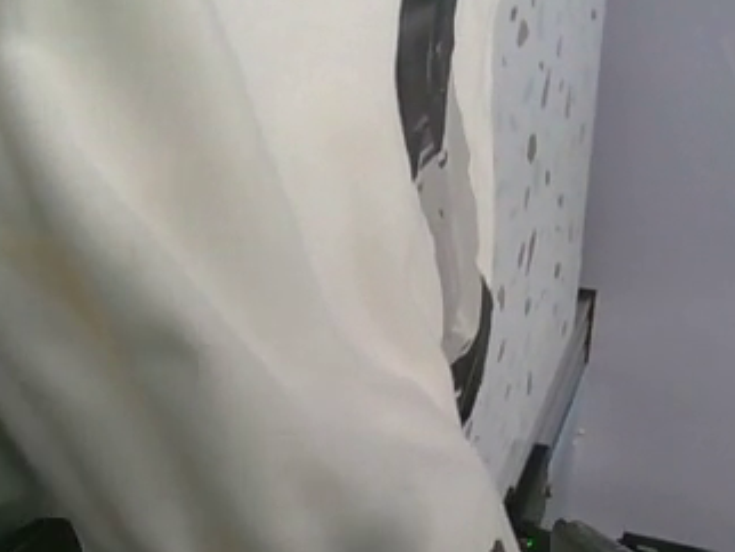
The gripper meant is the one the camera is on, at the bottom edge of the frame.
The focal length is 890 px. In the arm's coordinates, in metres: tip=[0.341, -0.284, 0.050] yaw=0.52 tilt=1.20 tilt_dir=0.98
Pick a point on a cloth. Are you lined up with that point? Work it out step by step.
Cloth: pixel (124, 37)
Spot straight below the gripper: (95, 481)
Error right in the picture ~ -0.025 m (measured parallel to the ground, though from here the point appears right of the landing spot)
Error up in the picture ~ 0.078 m
Picture right, in the arm's axes = (cos(yaw), sin(yaw)) = (cos(0.52), sin(0.52)) = (0.868, 0.497)
Picture up, in the arm's axes = (-sin(yaw), cos(yaw)) = (-0.497, 0.868)
Move = error right * picture right + error up * picture up = -0.025 * (0.868, 0.497) + 0.078 * (-0.497, 0.868) = (-0.060, 0.055) m
Goal = tip + move = (0.341, -0.284) + (-0.060, 0.055) = (0.281, -0.229) m
Length of the move = sqrt((-0.060)**2 + 0.055**2) = 0.081 m
Lined up (within 0.02 m)? 0.081 >= 0.02, so no
